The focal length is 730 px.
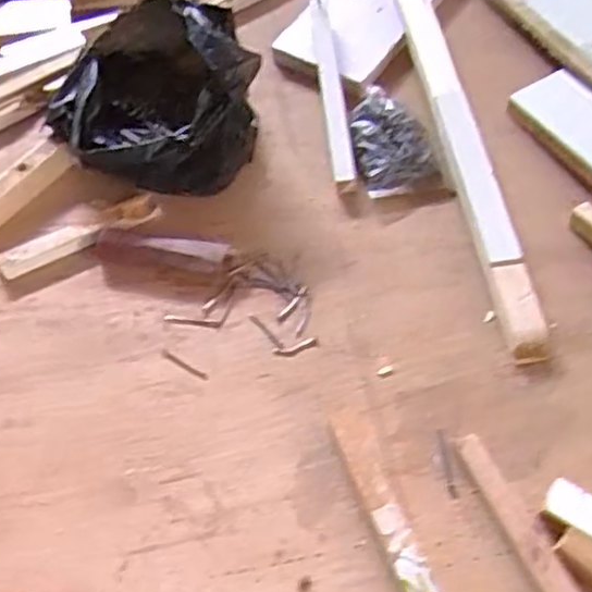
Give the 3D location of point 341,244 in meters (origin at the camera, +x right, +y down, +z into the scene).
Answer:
(0.037, -0.042, 0.592)

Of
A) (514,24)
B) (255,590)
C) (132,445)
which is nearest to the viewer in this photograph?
(255,590)

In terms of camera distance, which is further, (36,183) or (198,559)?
(36,183)

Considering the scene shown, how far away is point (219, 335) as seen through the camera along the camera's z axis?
55.2 centimetres

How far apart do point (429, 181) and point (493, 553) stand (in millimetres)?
301

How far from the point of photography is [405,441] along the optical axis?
507 millimetres

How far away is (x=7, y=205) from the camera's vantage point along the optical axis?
59.5 centimetres

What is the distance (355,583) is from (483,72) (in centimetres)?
46.4

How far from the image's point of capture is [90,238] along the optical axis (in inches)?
23.25

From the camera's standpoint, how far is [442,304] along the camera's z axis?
0.560m

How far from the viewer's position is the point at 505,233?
562 mm

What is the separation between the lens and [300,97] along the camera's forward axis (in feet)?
2.216

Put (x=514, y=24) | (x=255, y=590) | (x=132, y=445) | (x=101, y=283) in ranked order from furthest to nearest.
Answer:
1. (x=514, y=24)
2. (x=101, y=283)
3. (x=132, y=445)
4. (x=255, y=590)

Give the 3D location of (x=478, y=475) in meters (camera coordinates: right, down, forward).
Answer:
(0.122, 0.120, 0.484)

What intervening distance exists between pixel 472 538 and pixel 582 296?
0.209 m

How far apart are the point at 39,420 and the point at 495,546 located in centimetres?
32.2

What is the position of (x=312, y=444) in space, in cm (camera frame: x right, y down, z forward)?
(1.2, 10.3, 50.4)

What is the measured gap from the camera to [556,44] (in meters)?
0.659

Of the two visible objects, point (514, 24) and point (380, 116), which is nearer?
point (380, 116)

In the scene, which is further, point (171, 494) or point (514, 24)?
point (514, 24)

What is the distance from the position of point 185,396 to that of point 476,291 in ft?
0.769

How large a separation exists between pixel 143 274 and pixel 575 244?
34.5cm

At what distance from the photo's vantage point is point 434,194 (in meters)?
0.608
